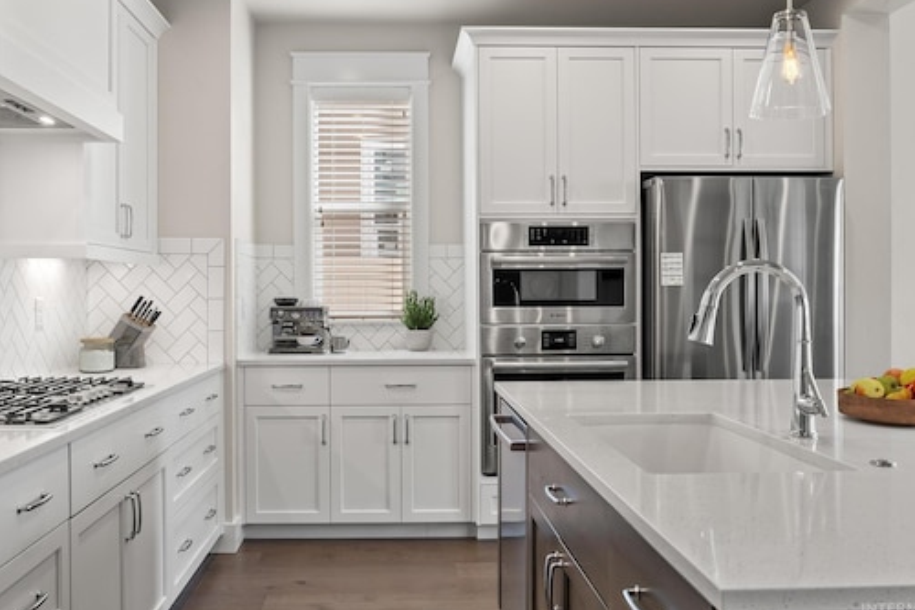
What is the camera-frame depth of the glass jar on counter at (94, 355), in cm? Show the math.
Opposite edges: (79, 355), (115, 355)
Actual size across the view: about 15.4 cm
Size in the image = 115 - 79 = 36 px
Focal length: about 810 px
Distance = focal length * actual size / size in the image = 810 * 15.4 / 36 = 346.5 cm
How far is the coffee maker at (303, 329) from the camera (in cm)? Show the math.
Opposite edges: (270, 325), (329, 325)
Actual size across the view: about 30.9 cm
Size in the image = 329 - 270 = 59 px
Distance = focal length * actual size / size in the image = 810 * 30.9 / 59 = 424.2 cm
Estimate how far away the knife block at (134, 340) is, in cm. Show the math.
Opposite edges: (126, 313), (126, 368)
Actual size across the view: about 24.7 cm
Size in the image = 368 - 313 = 55 px
Distance = focal length * actual size / size in the image = 810 * 24.7 / 55 = 363.8 cm
